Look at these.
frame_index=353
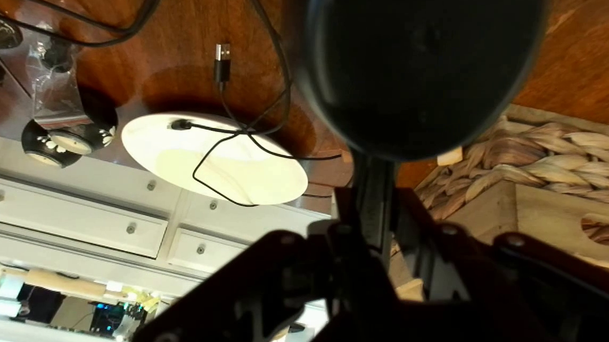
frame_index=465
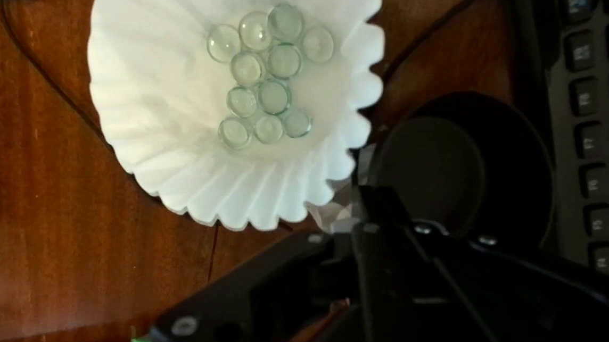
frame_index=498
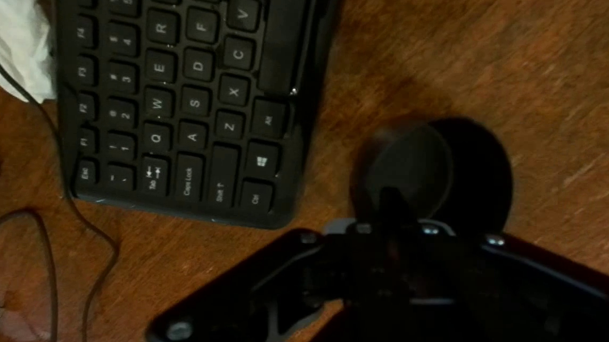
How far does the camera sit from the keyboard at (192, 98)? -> About 20.3 centimetres
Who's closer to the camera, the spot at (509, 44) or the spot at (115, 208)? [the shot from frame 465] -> The spot at (509, 44)
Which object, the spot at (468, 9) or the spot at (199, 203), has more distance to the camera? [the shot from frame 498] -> The spot at (199, 203)
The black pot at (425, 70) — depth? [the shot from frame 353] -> About 12.6 centimetres
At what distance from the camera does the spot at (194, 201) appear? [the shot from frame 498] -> About 22.6 centimetres
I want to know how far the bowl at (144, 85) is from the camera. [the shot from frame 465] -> About 21.2 centimetres
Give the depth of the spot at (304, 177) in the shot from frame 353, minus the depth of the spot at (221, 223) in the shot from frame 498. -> 21.9 centimetres
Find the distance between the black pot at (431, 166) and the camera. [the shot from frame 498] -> About 21.9 centimetres
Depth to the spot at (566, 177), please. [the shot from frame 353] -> About 29.8 centimetres
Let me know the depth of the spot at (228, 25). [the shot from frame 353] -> About 30.1 centimetres
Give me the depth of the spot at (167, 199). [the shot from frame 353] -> About 169.1 centimetres
